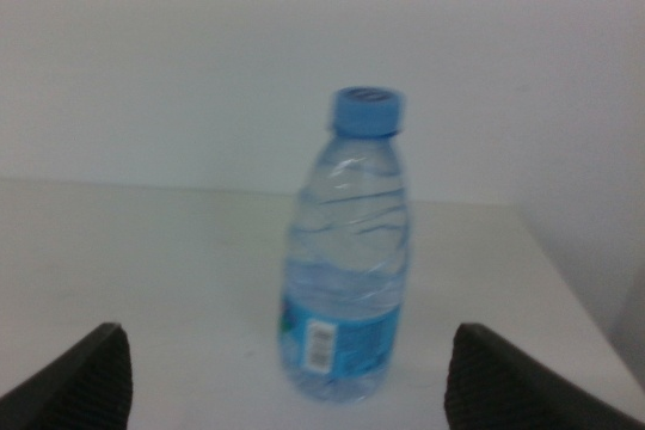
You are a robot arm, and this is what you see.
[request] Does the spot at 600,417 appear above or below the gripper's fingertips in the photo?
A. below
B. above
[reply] A
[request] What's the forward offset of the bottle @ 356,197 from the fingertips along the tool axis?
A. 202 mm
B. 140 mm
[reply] B
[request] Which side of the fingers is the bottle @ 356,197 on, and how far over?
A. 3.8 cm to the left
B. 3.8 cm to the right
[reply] B
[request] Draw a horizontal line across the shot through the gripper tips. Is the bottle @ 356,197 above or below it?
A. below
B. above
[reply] B
